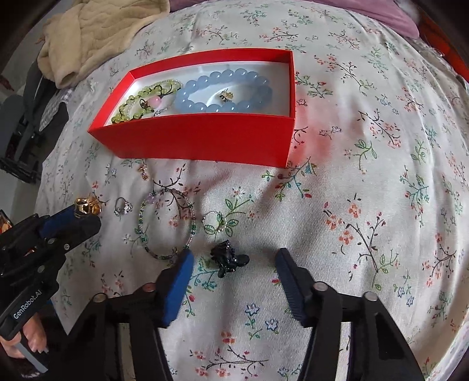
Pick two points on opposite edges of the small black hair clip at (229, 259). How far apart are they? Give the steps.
True size ≈ 2.3 cm
Endpoints: (220, 242), (235, 270)
Size in pixels = √((235 - 220)² + (270 - 242)²) = 32 px
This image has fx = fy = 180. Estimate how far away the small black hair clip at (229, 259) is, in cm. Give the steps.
Distance from the camera = focal length × true size / size in pixels = 180 × 2.3 / 32 = 12.9 cm
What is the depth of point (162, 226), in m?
0.145
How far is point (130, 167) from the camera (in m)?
0.167
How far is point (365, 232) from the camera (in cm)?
10.9
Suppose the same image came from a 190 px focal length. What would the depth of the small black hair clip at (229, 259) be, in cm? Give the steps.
Distance from the camera = focal length × true size / size in pixels = 190 × 2.3 / 32 = 13.7 cm
